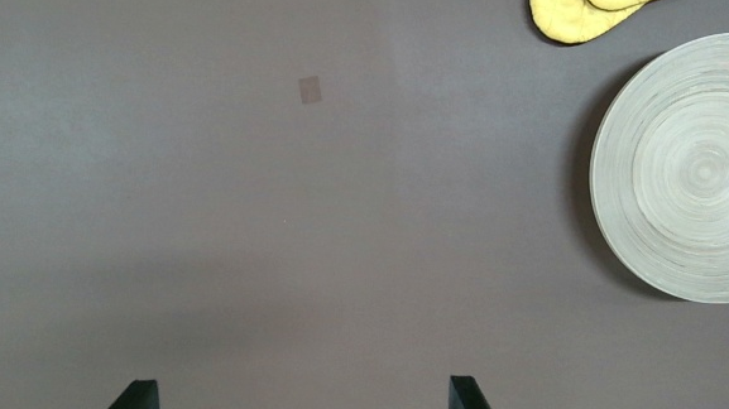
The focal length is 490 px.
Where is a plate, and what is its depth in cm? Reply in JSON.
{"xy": [663, 171], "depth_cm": 55.9}
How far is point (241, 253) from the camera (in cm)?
58.1
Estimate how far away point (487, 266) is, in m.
0.58
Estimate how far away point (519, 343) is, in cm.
58.9
